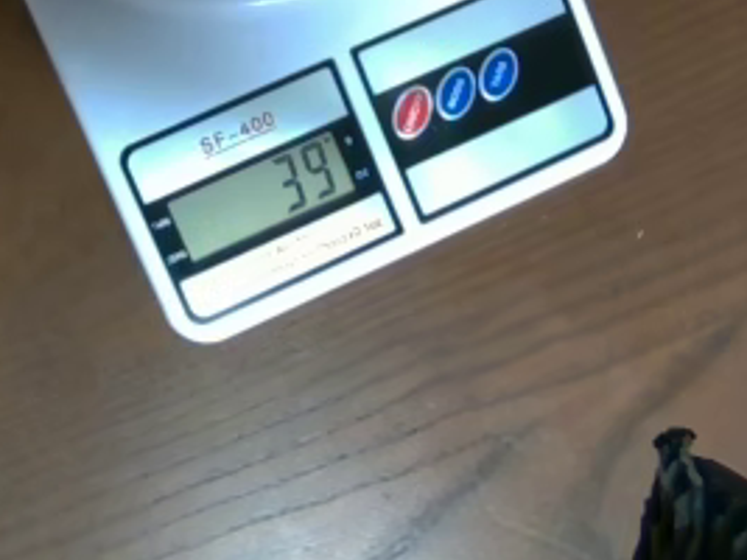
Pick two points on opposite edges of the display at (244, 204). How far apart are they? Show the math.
Real size ≈ 5.2 cm
Edge pixels: (179, 233), (343, 161)
Size in the image = √((343 − 179)² + (233 − 161)²) = 179 px
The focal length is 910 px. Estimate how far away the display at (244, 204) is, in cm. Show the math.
Depth = focal length × real size / size in the image = 910 × 5.2 / 179 = 26.4 cm
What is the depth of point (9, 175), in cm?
27.4
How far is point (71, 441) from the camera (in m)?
0.270
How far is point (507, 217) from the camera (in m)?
0.286
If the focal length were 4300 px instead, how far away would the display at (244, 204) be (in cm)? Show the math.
Depth = focal length × real size / size in the image = 4300 × 5.2 / 179 = 124.9 cm
